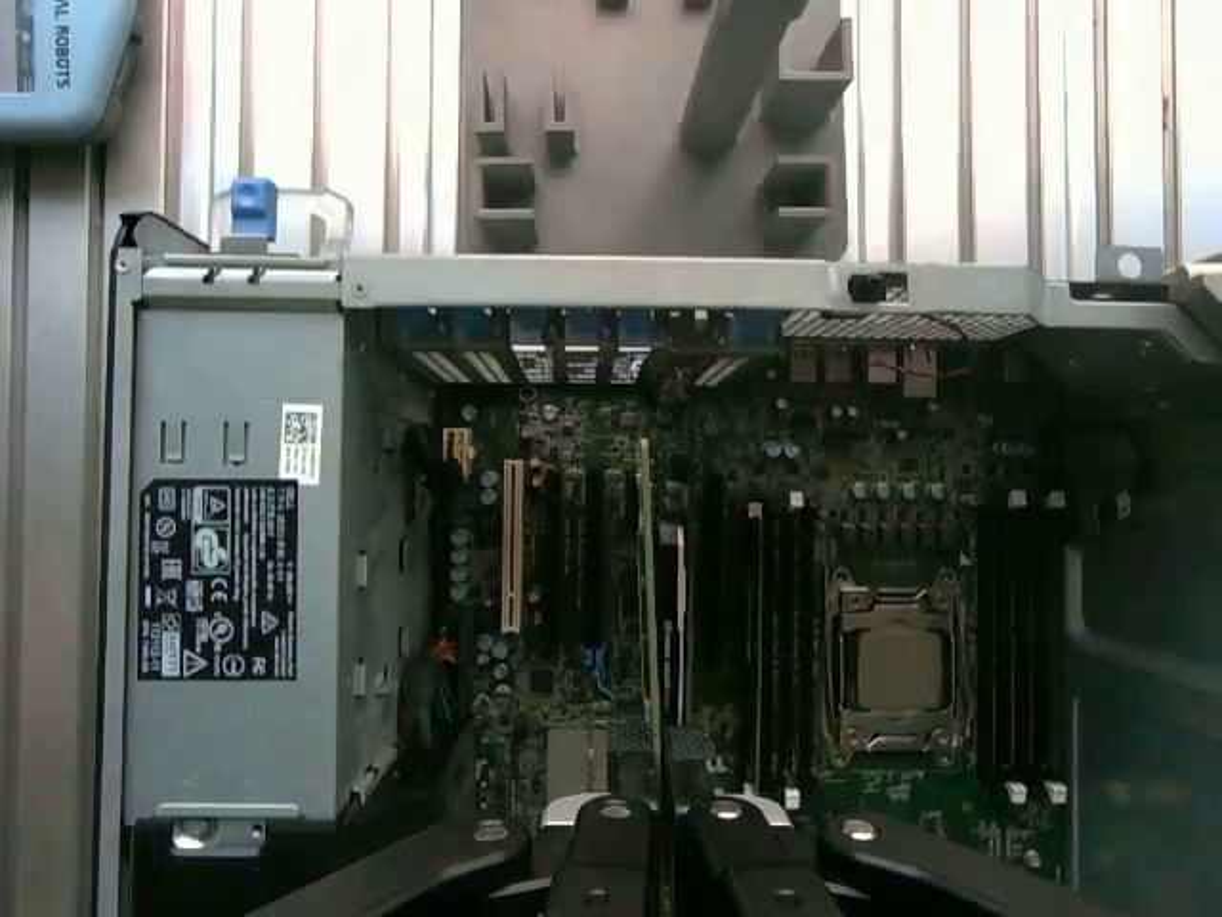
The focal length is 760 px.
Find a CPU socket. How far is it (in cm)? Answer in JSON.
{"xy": [898, 686], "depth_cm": 38.5}
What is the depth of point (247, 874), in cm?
23.6
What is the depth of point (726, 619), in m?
0.389
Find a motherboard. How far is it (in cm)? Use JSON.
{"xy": [837, 610], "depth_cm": 39.0}
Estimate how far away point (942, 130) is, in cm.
42.2
